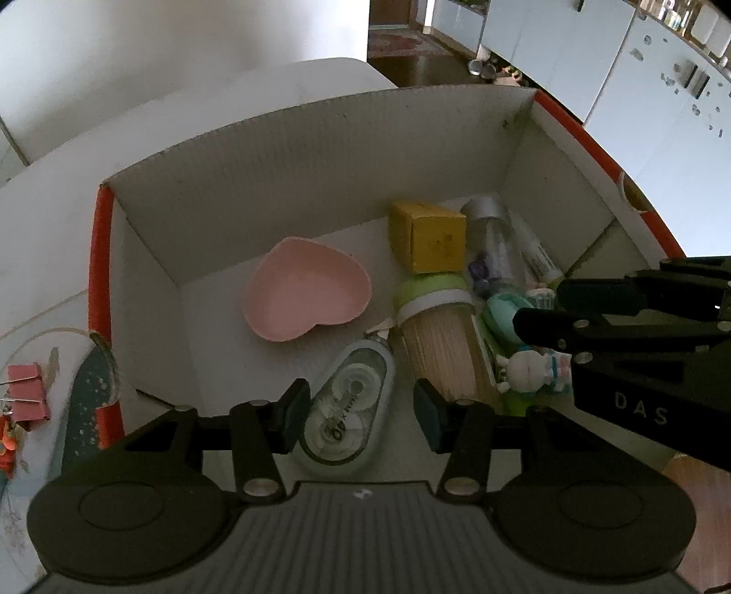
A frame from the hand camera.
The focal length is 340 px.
Prompt: Is it the case that the spot at (559, 229) lies farther from the camera than the spot at (109, 363)? True or false?
Response: true

Prompt: Is it the case that the spot at (359, 237) lies farther from the camera than the spot at (356, 313)? True or false?
Response: true

Prompt: Is it the case that the spot at (579, 156) lies farther from the camera than the spot at (134, 329)? True or false?
Response: true

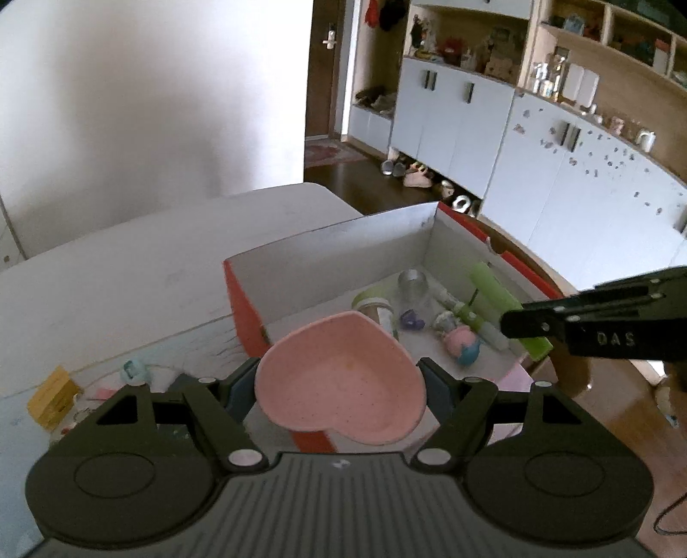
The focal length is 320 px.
Prompt: Is it the case that the spot at (395, 221) lies farther from the camera than the spot at (389, 38)? True or false?
Response: false

Prompt: Is it the case that the spot at (197, 49) lies farther from the camera than the spot at (87, 311)? True or false?
Response: true

Prompt: Is it the case that the spot at (500, 180) lies farther from the camera than the spot at (100, 85)? True or false?
Response: true

